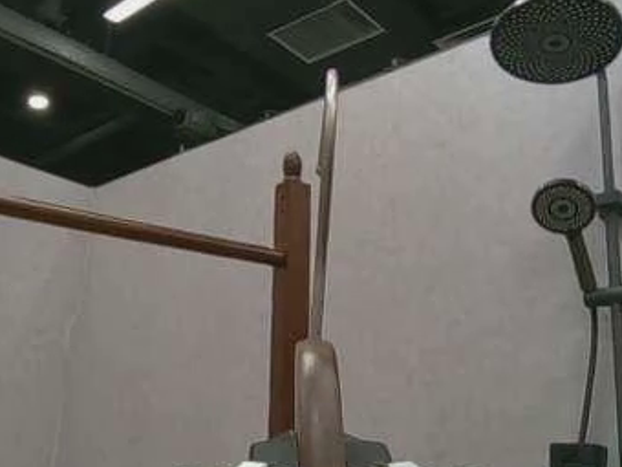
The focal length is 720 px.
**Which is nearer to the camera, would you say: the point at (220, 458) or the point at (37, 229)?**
the point at (220, 458)

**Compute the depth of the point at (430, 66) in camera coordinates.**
6.3 ft

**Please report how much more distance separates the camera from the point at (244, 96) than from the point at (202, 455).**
11.0 ft

